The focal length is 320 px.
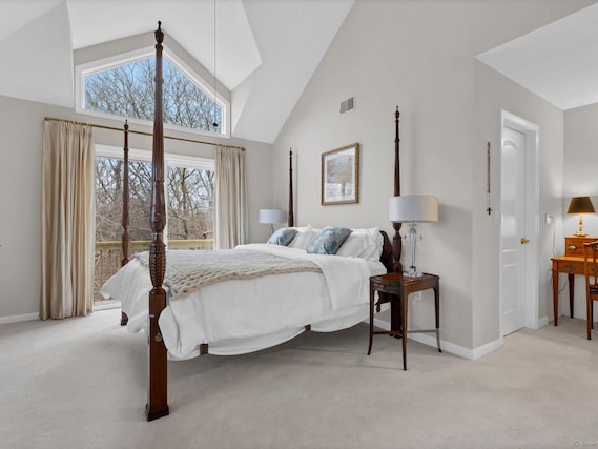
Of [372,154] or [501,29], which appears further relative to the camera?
[372,154]

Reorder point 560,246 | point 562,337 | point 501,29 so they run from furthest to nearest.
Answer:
point 560,246, point 562,337, point 501,29

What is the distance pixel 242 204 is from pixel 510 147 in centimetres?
373

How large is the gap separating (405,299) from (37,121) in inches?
177

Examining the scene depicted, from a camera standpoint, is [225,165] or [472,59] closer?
[472,59]

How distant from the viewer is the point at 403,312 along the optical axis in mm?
2461

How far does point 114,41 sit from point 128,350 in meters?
3.96

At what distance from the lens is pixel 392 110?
3363 mm

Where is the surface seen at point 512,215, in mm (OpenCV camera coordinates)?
(2250, -99, 3291)

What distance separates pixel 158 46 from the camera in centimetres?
206

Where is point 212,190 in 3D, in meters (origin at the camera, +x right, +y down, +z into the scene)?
(-1.35, -0.53, 5.20)

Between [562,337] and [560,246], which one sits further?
[560,246]

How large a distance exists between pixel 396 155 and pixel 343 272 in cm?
127

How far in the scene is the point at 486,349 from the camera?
2721 millimetres

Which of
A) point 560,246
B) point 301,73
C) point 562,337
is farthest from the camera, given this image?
point 301,73

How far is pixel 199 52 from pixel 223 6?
112 cm

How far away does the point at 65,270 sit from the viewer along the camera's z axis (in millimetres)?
3929

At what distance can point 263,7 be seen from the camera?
12.6 ft

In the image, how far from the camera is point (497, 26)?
2495 millimetres

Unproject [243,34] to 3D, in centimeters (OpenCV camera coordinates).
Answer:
(-71, -247, 424)

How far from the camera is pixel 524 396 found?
201cm

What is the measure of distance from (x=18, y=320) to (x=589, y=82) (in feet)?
21.3

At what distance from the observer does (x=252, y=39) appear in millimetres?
4226
